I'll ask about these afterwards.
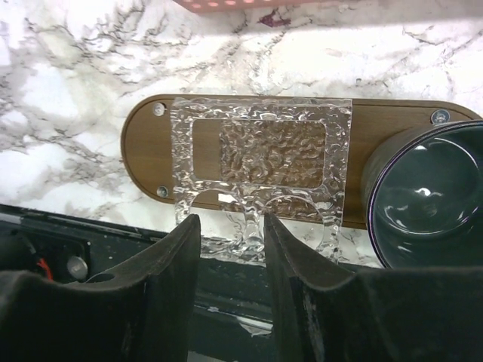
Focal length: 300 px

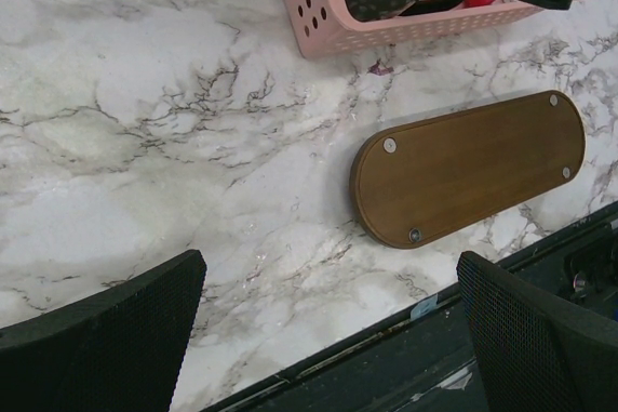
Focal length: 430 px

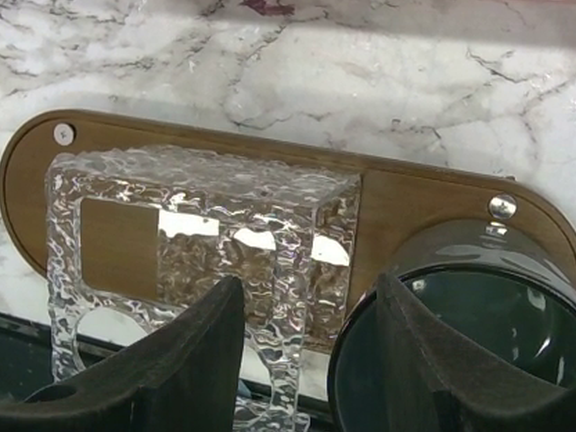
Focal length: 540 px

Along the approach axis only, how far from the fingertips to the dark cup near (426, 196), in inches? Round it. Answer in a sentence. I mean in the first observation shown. Along where the gripper points, the separation between its tips and the dark cup near (426, 196) is 2 in.
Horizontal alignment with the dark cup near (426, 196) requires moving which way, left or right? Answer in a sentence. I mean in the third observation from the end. In the photo, the dark cup near (426, 196) is found to the right of the gripper.
